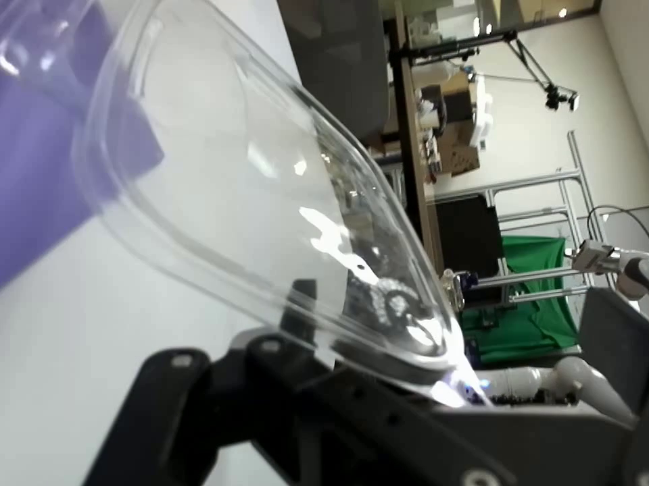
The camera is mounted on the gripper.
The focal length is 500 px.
**Question:** From this vantage point, how far off is the point at (635,316)? Answer in cm.
**Answer:** Roughly 13 cm from the viewpoint.

**Question:** What depth would a depth sensor at the camera report for the point at (276,359)? Answer in cm.
**Answer:** Close to 11 cm.

**Question:** For this image, determine the depth of the point at (486,104). Answer in cm.
**Answer:** Somewhere near 416 cm.

**Question:** depth of the point at (121,381)
Answer in cm.
**Answer:** The point at (121,381) sits about 23 cm away.

